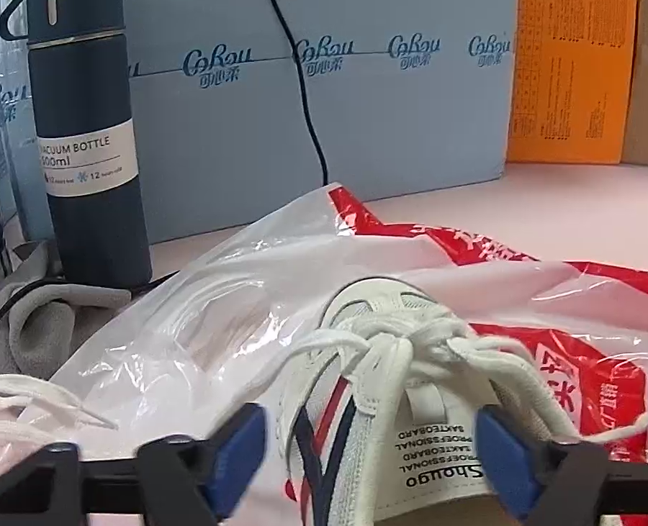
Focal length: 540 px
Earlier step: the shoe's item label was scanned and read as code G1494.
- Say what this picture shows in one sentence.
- A gripper with blue pads is positioned around a white lace-up shoe on a white and red plastic bag, with a dark vacuum bottle, a grey cloth, a light blue box and an orange printed panel behind it.
- What's the distance from my viewpoint to pixel <425, 155>? [meters] Use a full sentence.
- Looking through the camera, pixel <425, 155> is about 0.506 m away.
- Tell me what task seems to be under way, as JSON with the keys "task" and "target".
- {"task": "handling or lacing a shoe with a two-jawed gripper", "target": "white lace-up shoe"}
- What is the direct line distance between the grey cloth located at <35, 321> and the dark vacuum bottle located at <89, 119>? [meters] Use a full sentence.
- distance from the grey cloth located at <35, 321> to the dark vacuum bottle located at <89, 119> is roughly 0.125 m
- Need the closer of the dark vacuum bottle located at <89, 119> and the grey cloth located at <35, 321> to the camera. Use a full sentence.
- From the camera's viewpoint, the closer of the dark vacuum bottle located at <89, 119> and the grey cloth located at <35, 321> is the grey cloth.
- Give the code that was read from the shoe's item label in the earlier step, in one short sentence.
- The code read from the label was G1494.
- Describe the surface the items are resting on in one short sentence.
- The items rest on a pale, pinkish-white flat surface.
